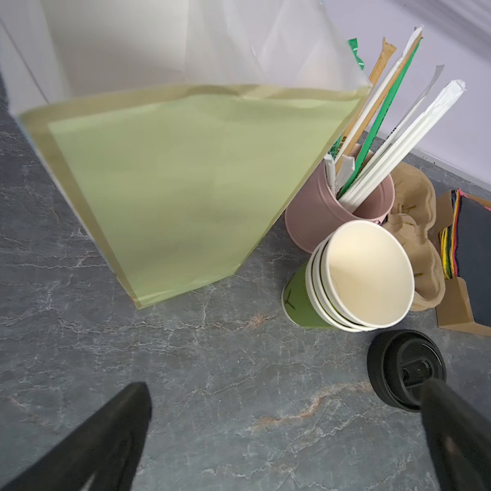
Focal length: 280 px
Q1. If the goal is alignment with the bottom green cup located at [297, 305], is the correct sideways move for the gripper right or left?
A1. right

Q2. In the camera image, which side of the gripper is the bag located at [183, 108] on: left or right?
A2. left

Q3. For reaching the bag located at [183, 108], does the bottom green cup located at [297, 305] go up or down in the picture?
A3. up

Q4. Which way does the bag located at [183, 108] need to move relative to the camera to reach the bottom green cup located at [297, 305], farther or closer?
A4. farther

